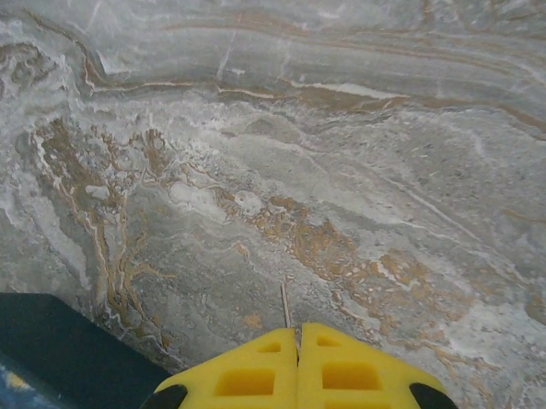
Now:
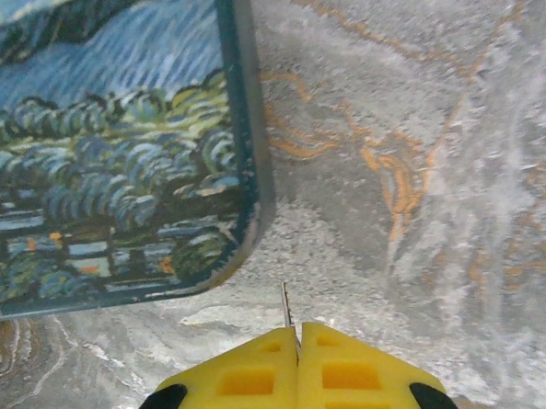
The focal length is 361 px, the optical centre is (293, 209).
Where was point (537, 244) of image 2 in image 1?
out of view
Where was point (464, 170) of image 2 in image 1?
out of view
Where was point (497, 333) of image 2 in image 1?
out of view
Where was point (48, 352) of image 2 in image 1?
out of view
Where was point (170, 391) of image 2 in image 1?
on the gripper
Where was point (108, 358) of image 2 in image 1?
out of view
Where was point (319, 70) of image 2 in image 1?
out of view
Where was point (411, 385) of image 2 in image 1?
on the gripper
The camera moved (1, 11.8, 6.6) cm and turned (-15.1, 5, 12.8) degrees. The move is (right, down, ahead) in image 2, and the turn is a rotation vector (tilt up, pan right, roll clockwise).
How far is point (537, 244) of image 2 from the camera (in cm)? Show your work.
In image 1: out of view, so can't triangulate
Estimated depth ≈ 13.0 cm
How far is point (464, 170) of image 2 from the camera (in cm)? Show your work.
In image 1: out of view, so can't triangulate
Estimated depth ≈ 13.1 cm
